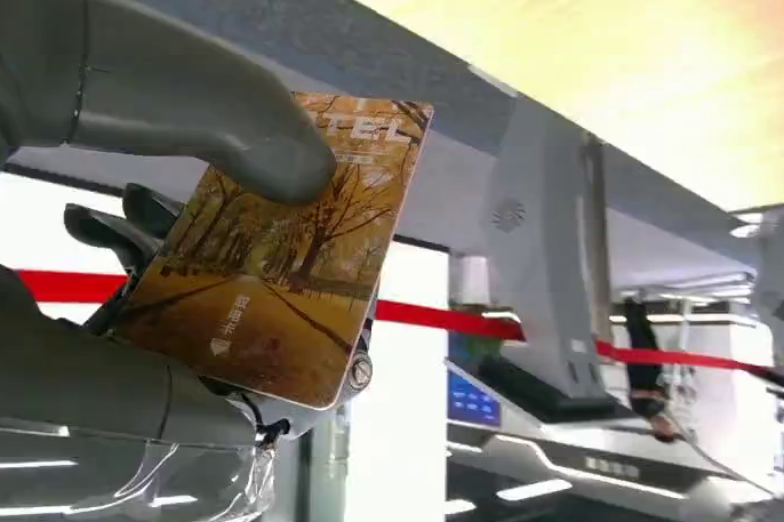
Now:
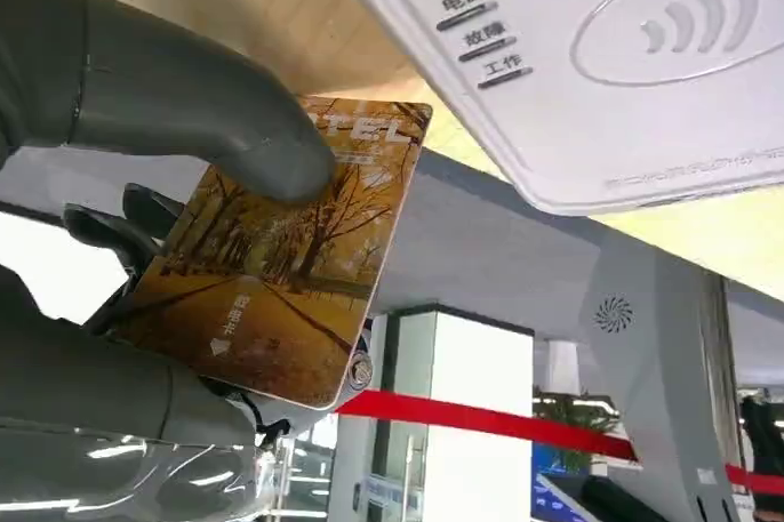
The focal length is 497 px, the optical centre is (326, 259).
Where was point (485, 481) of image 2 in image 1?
[406, 386]
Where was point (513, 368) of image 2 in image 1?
[430, 283]
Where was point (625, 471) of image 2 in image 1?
[514, 348]
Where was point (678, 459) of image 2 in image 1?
[556, 333]
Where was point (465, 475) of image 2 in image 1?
[388, 382]
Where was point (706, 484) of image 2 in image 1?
[578, 352]
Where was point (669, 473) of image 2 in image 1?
[548, 345]
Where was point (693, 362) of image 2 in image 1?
[572, 252]
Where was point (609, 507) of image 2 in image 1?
[501, 379]
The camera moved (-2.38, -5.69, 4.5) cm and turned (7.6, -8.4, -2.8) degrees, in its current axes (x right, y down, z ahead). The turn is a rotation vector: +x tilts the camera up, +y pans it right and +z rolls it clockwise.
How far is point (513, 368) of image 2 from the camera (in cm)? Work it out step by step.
In image 1: (430, 283)
Lens distortion: small
With the camera's turn undone = (430, 283) rotated by (-7.6, 8.4, 2.8) degrees = (508, 360)
Parallax in y = 360 − 368 = -8 px, too small to triangulate
Depth by eye ≈ 369.2 cm
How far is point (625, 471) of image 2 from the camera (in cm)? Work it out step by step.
In image 1: (514, 348)
Lens distortion: small
With the camera's turn undone = (514, 348) rotated by (-7.6, 8.4, 2.8) degrees = (605, 439)
Parallax in y = 439 − 471 = -32 px
Pixels from centre = 439 − 259 = 180 px
Depth = (focal length × move down − pixels from centre × move ahead) / parallax = (497 × (-5.69) − 180 × 4.5) / (-32) = (-2827.93 − 810) / (-32) = -3637.93 / (-32) = 113.7 cm
